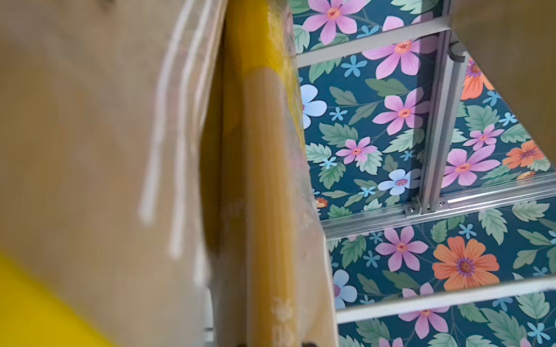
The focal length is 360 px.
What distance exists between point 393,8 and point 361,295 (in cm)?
52.5

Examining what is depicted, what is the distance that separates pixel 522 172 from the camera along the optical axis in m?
0.729

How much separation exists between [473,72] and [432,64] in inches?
2.53

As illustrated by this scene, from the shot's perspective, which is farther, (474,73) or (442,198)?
(442,198)

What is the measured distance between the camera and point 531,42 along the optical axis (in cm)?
18.8

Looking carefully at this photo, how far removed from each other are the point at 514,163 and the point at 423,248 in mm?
235

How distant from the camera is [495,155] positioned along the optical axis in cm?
67.4

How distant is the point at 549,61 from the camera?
17.7cm

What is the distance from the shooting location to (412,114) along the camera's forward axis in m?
0.574

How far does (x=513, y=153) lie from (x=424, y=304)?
646mm

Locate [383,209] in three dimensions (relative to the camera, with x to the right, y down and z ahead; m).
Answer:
(0.230, 0.072, 0.789)

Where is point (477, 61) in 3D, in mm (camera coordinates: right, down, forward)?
(142, -75, 253)

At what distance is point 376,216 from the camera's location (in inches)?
31.11

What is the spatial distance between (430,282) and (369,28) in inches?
19.75

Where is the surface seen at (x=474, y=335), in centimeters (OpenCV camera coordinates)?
(35.5, 27.4, 66.0)

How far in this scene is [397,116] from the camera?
0.574m

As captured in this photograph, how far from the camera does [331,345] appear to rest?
3.50 inches

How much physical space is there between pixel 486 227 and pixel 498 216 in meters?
0.036

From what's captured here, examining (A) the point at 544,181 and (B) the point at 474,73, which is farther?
(A) the point at 544,181

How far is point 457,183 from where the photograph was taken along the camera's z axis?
739 millimetres
